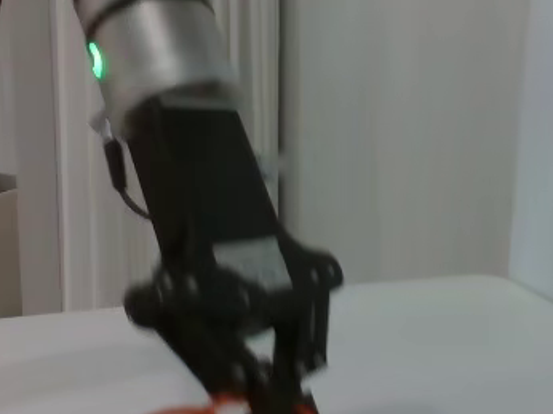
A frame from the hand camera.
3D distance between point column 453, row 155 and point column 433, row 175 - 0.05 meters
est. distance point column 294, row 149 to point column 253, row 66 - 0.17 meters
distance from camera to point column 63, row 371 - 0.64 meters
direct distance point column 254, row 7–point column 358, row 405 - 1.20 meters
